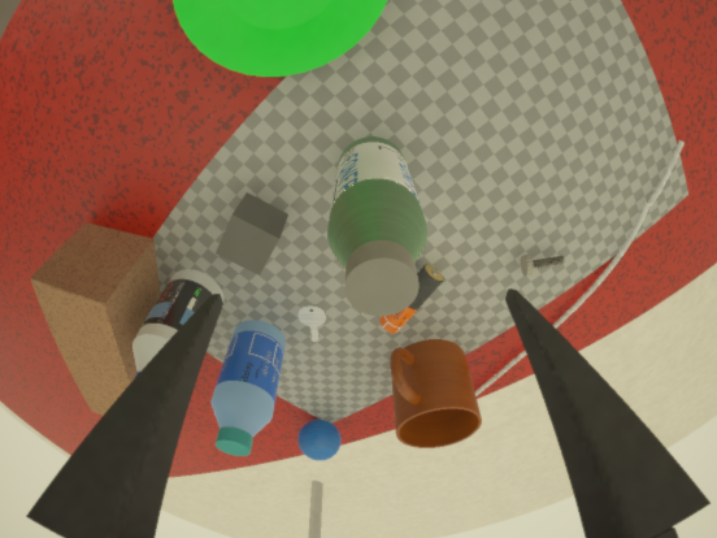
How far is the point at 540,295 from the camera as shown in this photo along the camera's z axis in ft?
1.08

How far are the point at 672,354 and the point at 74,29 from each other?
2.62 m

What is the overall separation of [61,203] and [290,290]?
0.828 ft

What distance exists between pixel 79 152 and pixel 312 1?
235 mm

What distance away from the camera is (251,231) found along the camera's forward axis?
24.4cm

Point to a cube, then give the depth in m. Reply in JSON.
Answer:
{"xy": [252, 234], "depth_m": 0.245}

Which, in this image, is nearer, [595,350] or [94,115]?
[94,115]

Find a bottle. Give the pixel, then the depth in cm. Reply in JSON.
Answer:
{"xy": [377, 226], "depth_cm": 15.3}

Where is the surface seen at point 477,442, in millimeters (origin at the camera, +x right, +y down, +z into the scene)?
(706, 1053, 1919)

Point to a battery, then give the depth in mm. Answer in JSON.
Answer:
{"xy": [427, 286], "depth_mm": 294}

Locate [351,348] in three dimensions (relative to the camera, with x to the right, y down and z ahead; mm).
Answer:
(-8, 83, 369)

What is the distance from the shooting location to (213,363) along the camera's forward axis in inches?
15.42

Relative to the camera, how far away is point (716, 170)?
0.24 metres

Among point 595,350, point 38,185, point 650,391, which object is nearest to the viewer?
point 38,185

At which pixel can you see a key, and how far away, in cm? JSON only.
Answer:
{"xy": [312, 317], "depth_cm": 33.8}

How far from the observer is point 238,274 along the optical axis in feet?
1.03

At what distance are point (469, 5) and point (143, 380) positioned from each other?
262 mm

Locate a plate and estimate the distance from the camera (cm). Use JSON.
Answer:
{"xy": [279, 0], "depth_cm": 18.1}

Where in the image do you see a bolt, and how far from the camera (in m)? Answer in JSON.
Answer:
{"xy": [530, 264], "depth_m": 0.286}

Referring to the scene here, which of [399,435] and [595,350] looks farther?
[595,350]

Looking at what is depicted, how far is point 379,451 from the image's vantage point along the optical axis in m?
1.94

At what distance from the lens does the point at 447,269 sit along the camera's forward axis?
309mm

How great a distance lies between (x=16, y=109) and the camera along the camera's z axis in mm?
207
